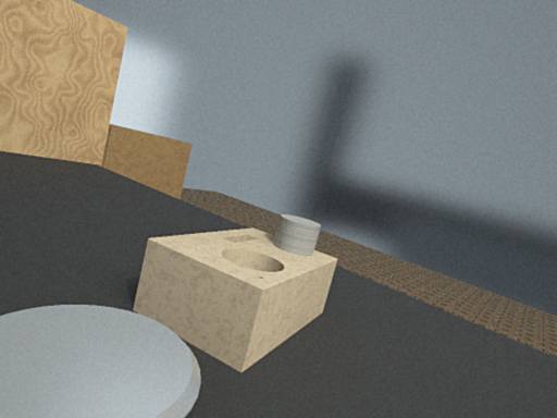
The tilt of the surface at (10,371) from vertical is 90 deg.
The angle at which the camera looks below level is 7 deg.
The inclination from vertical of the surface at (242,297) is 0 deg.
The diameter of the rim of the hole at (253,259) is 43 millimetres.
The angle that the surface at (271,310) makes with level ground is 90 deg.
